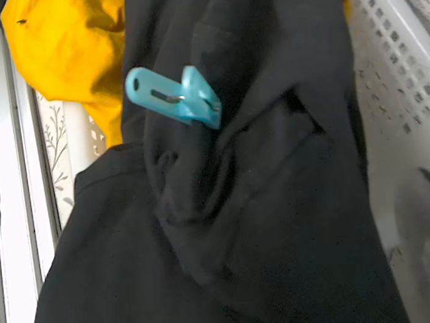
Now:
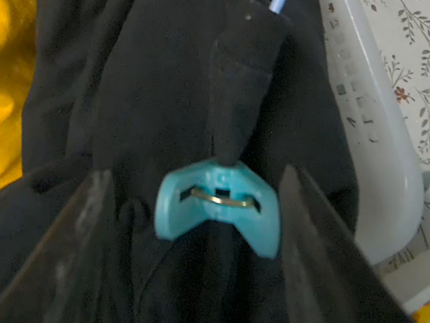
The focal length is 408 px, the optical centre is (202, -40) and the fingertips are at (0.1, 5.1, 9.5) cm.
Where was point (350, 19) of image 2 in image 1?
[397, 16]
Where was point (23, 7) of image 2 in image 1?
[122, 43]
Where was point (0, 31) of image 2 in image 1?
[107, 58]
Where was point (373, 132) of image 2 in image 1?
out of view
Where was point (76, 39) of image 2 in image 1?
[150, 56]
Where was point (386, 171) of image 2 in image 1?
out of view
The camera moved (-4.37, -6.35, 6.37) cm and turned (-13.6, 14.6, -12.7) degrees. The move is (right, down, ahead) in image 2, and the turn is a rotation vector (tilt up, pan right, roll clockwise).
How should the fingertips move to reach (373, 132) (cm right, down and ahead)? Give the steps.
Match in image 1: out of view, so can't triangulate
Depth ≈ 27.6 cm
Right of the camera ≈ 11.6 cm
Down from the camera ≈ 10.9 cm
Offset = (right, down, depth) − fingertips = (11.6, 10.9, 27.6) − (0.1, 5.1, 9.5) = (11.5, 5.8, 18.1) cm
Between the fingers? no
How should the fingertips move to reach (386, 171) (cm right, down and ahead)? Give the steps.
Match in image 1: out of view, so can't triangulate
Depth ≈ 26.1 cm
Right of the camera ≈ 11.8 cm
Down from the camera ≈ 12.6 cm
Offset = (right, down, depth) − fingertips = (11.8, 12.6, 26.1) − (0.1, 5.1, 9.5) = (11.7, 7.5, 16.6) cm
Between the fingers? no
